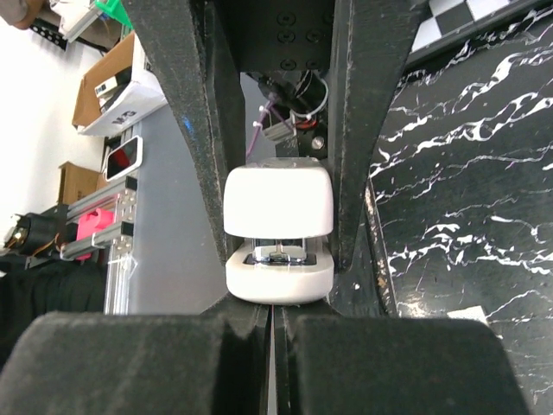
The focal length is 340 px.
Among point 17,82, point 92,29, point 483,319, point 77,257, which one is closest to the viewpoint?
point 483,319

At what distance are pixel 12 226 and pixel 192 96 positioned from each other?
121.1 centimetres

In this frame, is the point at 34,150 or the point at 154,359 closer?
the point at 154,359

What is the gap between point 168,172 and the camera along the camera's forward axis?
71.1 centimetres

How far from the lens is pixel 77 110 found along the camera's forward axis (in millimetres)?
837

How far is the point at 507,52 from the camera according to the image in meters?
0.39

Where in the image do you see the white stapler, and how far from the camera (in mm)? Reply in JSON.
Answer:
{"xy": [278, 233], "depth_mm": 81}

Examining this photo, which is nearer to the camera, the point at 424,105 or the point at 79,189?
the point at 424,105

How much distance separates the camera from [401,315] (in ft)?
1.25

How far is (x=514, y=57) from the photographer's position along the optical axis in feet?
1.26

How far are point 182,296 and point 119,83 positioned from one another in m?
0.51

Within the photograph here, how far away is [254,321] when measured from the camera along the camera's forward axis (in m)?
0.07

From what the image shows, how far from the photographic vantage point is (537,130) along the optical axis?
352mm

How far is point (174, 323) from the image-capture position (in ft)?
0.11

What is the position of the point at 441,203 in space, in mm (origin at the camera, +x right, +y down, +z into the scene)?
(190, -8, 387)

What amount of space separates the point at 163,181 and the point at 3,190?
6.083 feet

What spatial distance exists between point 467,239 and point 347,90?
0.35 m

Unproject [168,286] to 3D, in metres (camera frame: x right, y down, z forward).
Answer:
(-0.200, 0.139, 0.620)
